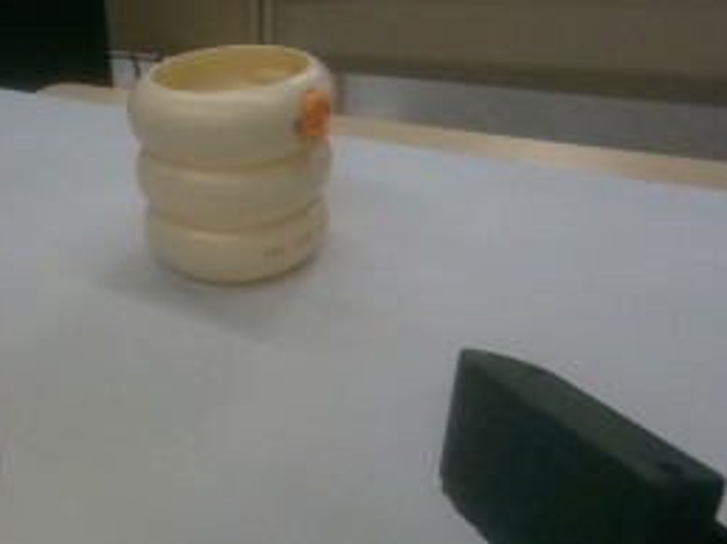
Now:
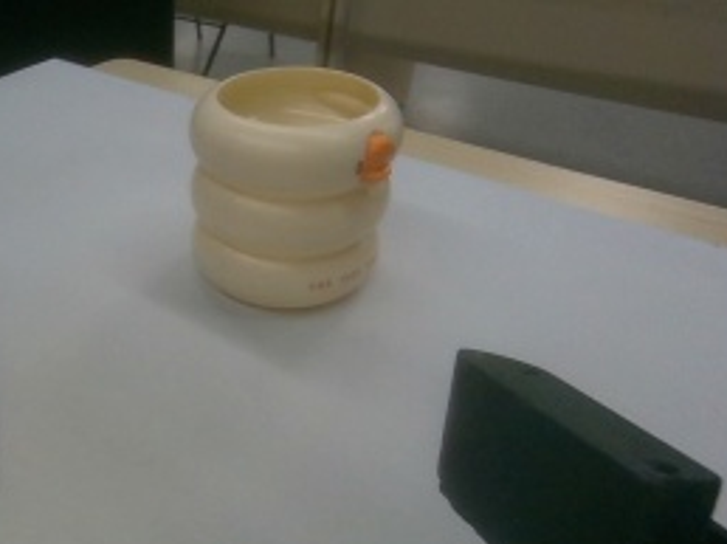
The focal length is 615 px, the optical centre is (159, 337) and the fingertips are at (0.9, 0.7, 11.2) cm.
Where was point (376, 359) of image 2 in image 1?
[340, 320]
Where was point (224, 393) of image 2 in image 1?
[192, 368]
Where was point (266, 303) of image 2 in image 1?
[223, 277]
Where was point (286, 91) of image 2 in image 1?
[220, 70]
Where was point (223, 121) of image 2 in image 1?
[160, 98]
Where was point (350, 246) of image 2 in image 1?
[300, 210]
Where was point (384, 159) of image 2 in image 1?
[320, 116]
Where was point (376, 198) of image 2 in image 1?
[318, 161]
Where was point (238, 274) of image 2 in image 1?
[192, 252]
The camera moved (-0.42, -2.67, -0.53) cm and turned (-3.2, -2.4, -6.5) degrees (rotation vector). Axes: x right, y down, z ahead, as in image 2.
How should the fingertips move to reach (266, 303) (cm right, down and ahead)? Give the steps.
Same point in image 1: (223, 277)
Lens distortion: small
Without the rotation = (223, 277) rotated by (3.2, 2.4, 6.5) degrees = (258, 251)
Disparity in y = 251 - 303 = -52 px
Pixels from centre = 251 - 337 = -86 px
Depth = (focal length * move down - pixels from centre * move ahead) / disparity = (615 * (-2.67) - (-86) * (-0.53)) / (-52) = (-1642.05 - 45.58) / (-52) = -1687.63 / (-52) = 32.5 cm
Right of the camera = (x - centre x) * depth / focal length = (266 - 159) * 32.5 / 615 = 5.7 cm
Down from the camera = (y - centre y) * depth / focal length = (303 - 337) * 32.5 / 615 = -1.8 cm
Offset = (right, down, depth) - fingertips = (5.7, -1.8, 32.5) - (0.9, 0.7, 11.2) = (4.8, -2.5, 21.3) cm
Between the fingers? no
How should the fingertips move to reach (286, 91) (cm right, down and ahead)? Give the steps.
Same point in image 1: (220, 70)
Lens distortion: small
Without the rotation = (220, 70) rotated by (3.2, 2.4, 6.5) degrees = (281, 37)
Disparity in y = 37 - 91 = -54 px
Pixels from centre = 37 - 337 = -300 px
Depth = (focal length * move down - pixels from centre * move ahead) / disparity = (615 * (-2.67) - (-300) * (-0.53)) / (-54) = (-1642.05 - 159) / (-54) = -1801.05 / (-54) = 33.4 cm
Right of the camera = (x - centre x) * depth / focal length = (286 - 159) * 33.4 / 615 = 6.9 cm
Down from the camera = (y - centre y) * depth / focal length = (91 - 337) * 33.4 / 615 = -13.4 cm
Offset = (right, down, depth) - fingertips = (6.9, -13.4, 33.4) - (0.9, 0.7, 11.2) = (6.0, -14.1, 22.2) cm
Between the fingers? no
